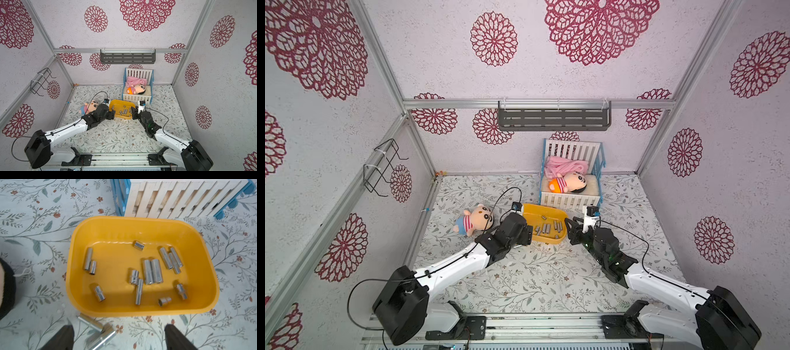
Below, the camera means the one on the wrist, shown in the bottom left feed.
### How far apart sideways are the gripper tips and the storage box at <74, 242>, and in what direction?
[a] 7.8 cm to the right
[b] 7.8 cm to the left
[b] 7.8 cm to the left

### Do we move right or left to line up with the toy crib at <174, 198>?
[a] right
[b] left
[a] right

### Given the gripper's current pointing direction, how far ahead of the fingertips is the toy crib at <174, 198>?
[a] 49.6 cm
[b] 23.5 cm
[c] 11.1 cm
[b] 23.5 cm

